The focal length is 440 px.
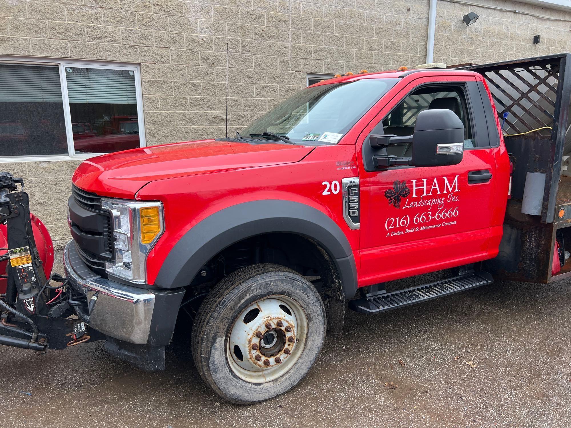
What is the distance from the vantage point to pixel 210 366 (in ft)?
8.52

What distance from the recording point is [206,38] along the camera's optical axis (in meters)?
6.86

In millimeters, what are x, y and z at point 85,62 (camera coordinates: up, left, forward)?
(2156, 2856, 6270)

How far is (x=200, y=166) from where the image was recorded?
8.43 ft

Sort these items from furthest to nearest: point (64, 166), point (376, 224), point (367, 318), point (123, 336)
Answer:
point (64, 166), point (367, 318), point (376, 224), point (123, 336)

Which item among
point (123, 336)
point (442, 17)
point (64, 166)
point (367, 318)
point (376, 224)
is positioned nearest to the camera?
point (123, 336)

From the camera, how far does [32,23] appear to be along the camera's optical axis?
5.82 m

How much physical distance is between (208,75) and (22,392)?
17.3ft

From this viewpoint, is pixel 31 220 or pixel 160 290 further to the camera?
pixel 31 220

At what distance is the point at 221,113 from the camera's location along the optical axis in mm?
7145

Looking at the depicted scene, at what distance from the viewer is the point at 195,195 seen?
2453 millimetres

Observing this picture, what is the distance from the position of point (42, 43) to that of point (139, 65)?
127 centimetres

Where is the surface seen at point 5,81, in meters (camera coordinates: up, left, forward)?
(1.79, 3.76, 5.91)

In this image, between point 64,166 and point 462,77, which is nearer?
point 462,77

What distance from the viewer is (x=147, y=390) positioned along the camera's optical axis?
300 centimetres

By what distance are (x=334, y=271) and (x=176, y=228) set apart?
1126 millimetres

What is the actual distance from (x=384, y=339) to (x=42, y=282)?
2.62 metres

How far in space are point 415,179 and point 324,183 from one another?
759mm

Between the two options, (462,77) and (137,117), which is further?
(137,117)

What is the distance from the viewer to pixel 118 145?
264 inches

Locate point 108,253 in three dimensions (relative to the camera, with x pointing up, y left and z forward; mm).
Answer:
(-227, 1010, 2510)

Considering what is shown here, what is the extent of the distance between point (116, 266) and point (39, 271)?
2.73 feet

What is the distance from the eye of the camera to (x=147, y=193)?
2355 mm
